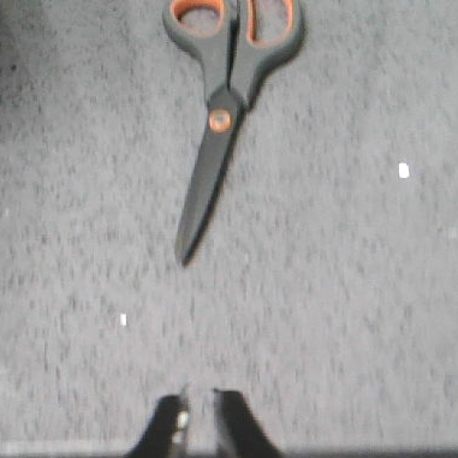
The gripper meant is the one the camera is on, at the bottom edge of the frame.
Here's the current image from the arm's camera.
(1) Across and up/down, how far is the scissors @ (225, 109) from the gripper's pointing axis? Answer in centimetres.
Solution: 1.5 cm right, 4.5 cm up
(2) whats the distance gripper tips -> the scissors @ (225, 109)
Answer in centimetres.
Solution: 21.2 cm
